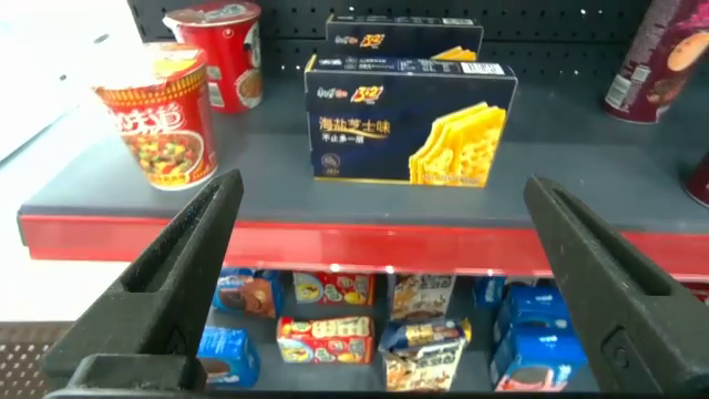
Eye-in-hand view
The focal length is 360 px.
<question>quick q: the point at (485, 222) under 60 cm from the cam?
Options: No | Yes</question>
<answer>Yes</answer>
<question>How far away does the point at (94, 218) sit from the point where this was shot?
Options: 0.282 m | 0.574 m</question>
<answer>0.282 m</answer>
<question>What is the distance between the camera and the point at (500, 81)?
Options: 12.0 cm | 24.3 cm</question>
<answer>24.3 cm</answer>
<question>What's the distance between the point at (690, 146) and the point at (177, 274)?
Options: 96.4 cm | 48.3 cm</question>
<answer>48.3 cm</answer>
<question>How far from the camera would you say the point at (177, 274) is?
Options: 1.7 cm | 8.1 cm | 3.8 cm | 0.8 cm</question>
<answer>8.1 cm</answer>
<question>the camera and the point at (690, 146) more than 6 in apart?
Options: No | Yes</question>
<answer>Yes</answer>
